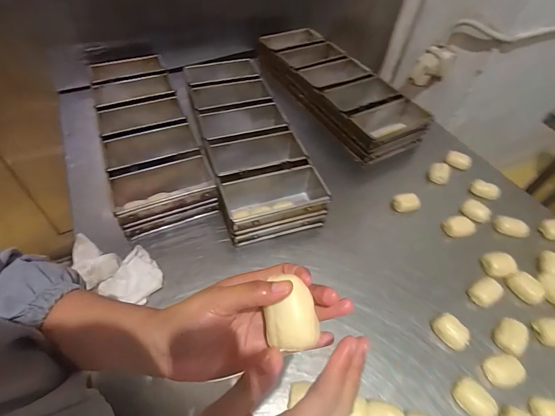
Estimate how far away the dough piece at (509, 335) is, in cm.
54.4
